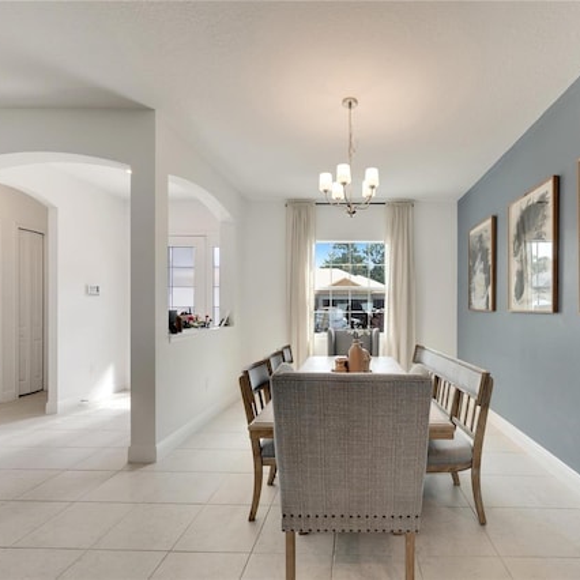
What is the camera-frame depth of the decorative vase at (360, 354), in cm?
261.5
